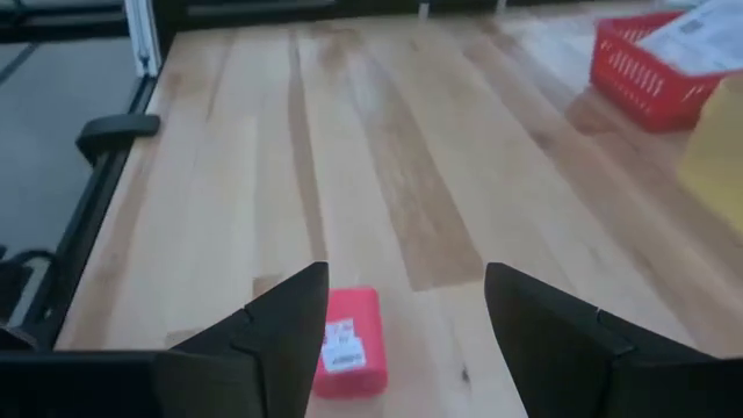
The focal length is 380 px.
Query: How far forward must the end effector still travel before its fingertips draw even with the pink charger at (352, 365)?
Result: 0.9 in.
Query: In the wrist camera, up or down from the end effector centerline, how far is the pink charger at (352, 365)?
Result: 2.1 in down.
Query: Left or right of the claw is the pink charger at (352, 365)?
Result: Left.
